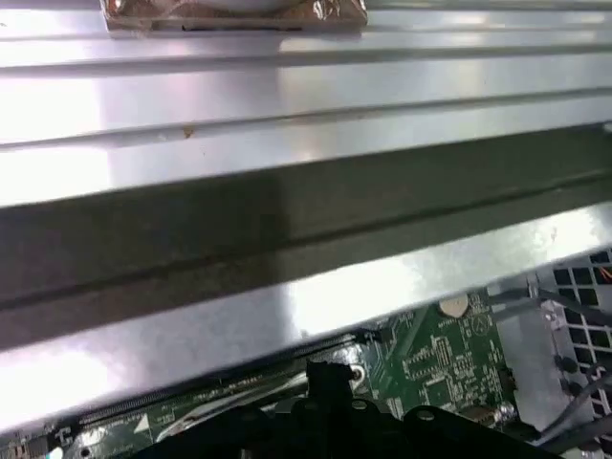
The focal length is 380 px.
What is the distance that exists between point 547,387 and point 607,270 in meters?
0.09

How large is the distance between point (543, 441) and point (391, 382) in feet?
0.29

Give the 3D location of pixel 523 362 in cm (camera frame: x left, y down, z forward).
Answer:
(-14.5, 8.5, 24.8)

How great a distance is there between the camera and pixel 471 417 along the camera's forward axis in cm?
20.5

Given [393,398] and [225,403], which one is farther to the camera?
[393,398]

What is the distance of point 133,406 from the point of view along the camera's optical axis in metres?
0.17

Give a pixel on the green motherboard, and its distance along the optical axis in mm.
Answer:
(440,368), 214 mm

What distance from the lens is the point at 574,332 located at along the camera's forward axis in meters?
0.25

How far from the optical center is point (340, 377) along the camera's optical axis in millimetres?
142

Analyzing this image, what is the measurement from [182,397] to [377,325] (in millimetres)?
98

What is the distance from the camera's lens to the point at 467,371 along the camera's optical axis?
0.22m

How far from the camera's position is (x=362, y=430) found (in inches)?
3.96

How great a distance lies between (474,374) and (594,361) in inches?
3.48

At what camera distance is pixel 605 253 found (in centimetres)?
22.3

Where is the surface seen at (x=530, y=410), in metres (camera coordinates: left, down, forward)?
(-0.148, 0.115, 0.245)

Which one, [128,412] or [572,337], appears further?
[572,337]

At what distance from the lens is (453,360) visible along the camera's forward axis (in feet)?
0.71

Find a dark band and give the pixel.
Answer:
[287, 229]

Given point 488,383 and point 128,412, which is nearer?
point 128,412
